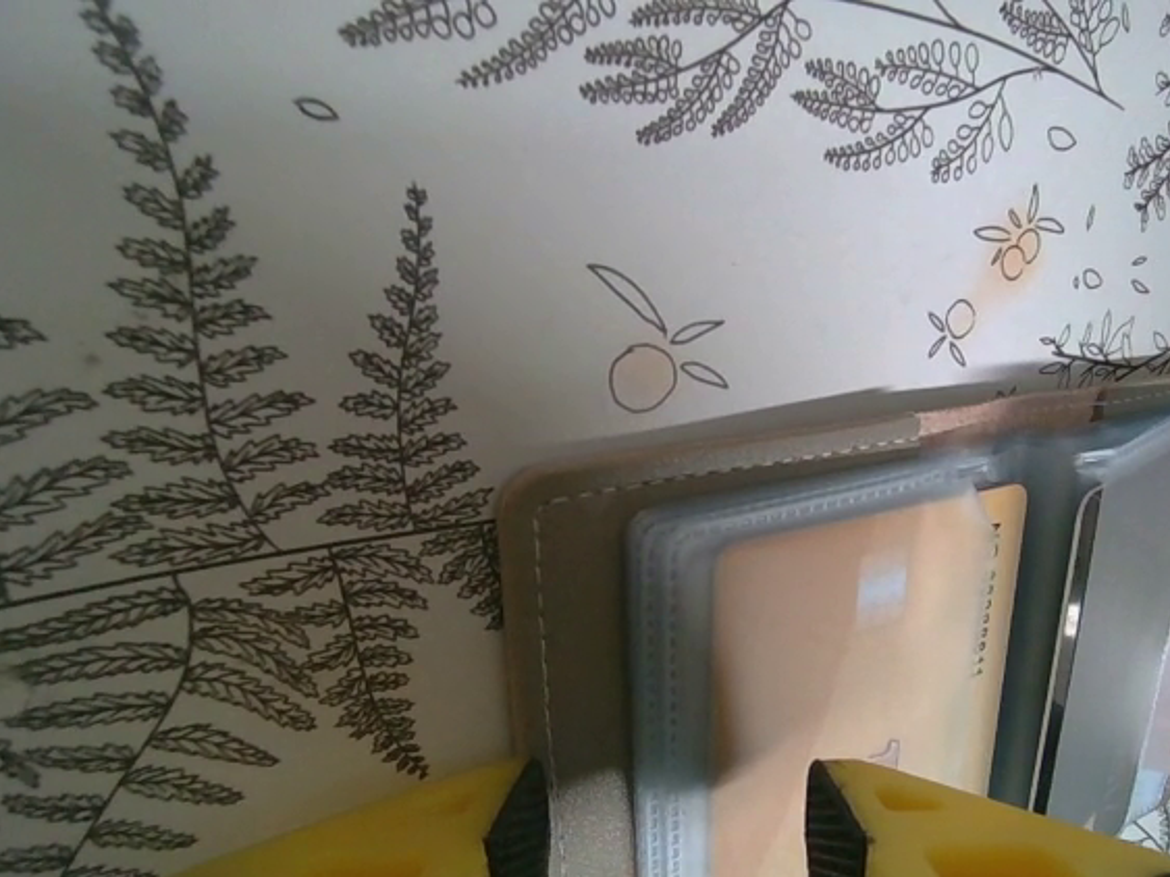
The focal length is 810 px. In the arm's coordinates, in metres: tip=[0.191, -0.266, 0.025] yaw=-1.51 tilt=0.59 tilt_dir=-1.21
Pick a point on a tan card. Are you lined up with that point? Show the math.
Tan card: at (857, 649)
Going straight down, the gripper lands at: (657, 775)
Offset right in the picture ≈ 0.030 m
Offset up in the picture ≈ 0.010 m
Picture right, in the arm's axes = (cos(yaw), sin(yaw)) = (cos(-1.51), sin(-1.51)) = (0.061, -0.998)
Picture up, in the arm's axes = (-sin(yaw), cos(yaw)) = (0.998, 0.061)
Move = offset right · picture right + offset up · picture up = 0.030 · (0.061, -0.998) + 0.010 · (0.998, 0.061) = (0.012, -0.029) m
Goal = tip + move = (0.191, -0.266) + (0.012, -0.029) = (0.203, -0.295) m
Length of the move = √(0.012² + (-0.029)²) = 0.031 m
Lined up (within 0.02 m)? 0.031 ≥ 0.02, so no
